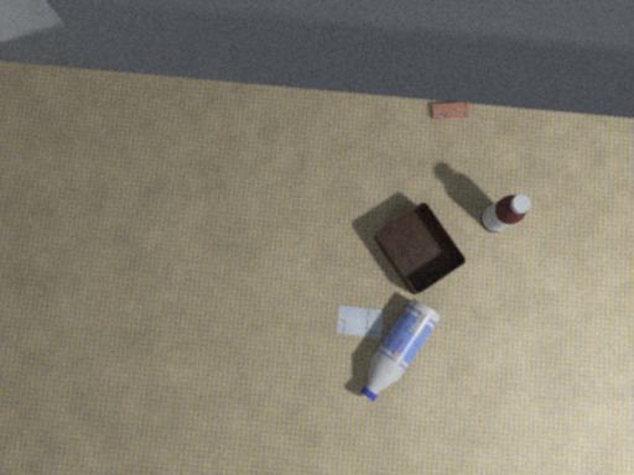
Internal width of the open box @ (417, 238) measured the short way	4.3 inches
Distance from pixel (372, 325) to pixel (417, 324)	3.9 inches
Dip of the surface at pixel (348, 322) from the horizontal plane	0°
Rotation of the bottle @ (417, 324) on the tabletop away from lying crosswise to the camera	55°
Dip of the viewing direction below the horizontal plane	82°
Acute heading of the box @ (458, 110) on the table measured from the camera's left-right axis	3°
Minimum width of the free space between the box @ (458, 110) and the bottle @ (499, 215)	7.5 inches
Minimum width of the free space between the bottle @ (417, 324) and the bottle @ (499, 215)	7.8 inches
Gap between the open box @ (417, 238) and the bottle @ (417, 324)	0.4 inches
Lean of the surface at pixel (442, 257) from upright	90°
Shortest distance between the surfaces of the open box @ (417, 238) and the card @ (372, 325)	2.5 inches
